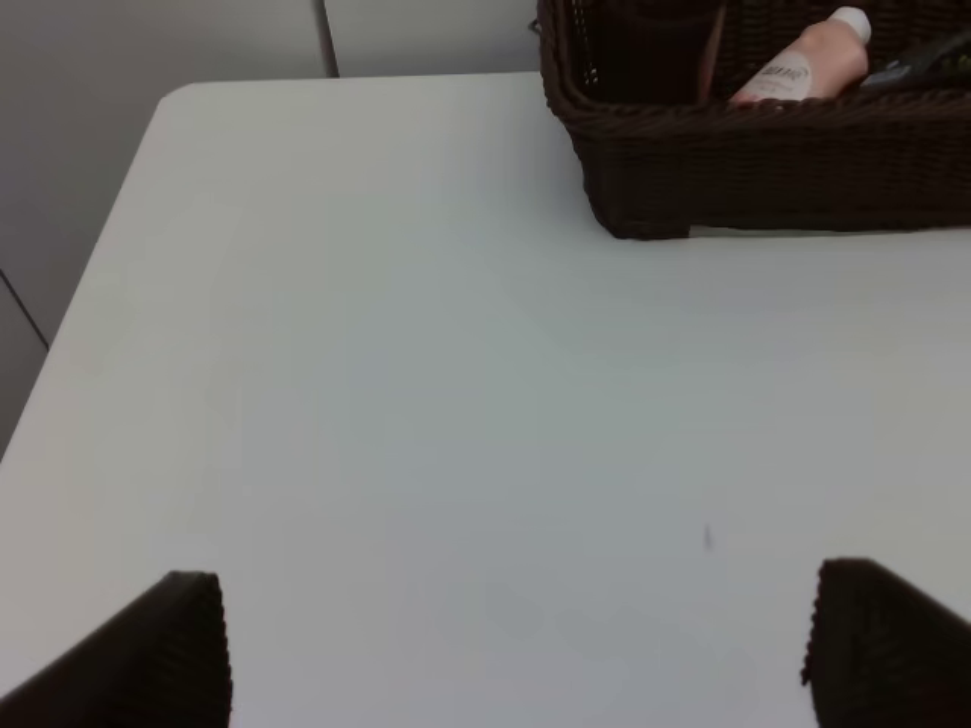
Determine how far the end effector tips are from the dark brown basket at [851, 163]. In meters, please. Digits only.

0.434

